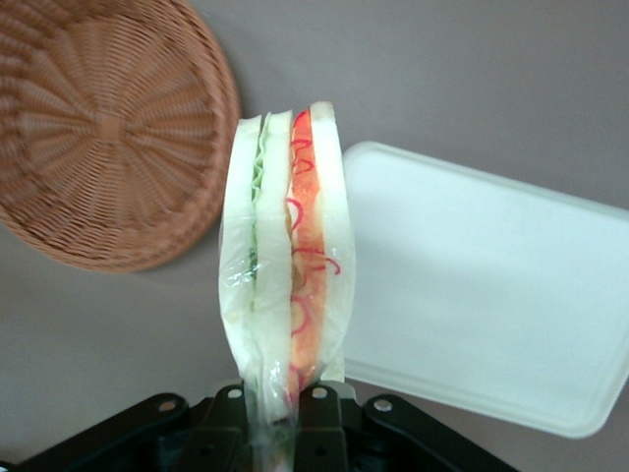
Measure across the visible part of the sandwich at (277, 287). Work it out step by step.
Real span ≈ 4.7 cm
Endpoints: (218, 287), (353, 287)
Span in pixels = 353 - 218 = 135 px
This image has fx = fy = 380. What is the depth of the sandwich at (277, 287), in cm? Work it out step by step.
Depth = focal length · real span / span in pixels = 380 · 4.7 / 135 = 13.2 cm
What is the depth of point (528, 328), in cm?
43.2
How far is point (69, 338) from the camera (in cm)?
47.2
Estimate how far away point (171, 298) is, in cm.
45.2
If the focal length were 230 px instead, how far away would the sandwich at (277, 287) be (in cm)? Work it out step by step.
Depth = focal length · real span / span in pixels = 230 · 4.7 / 135 = 8.0 cm
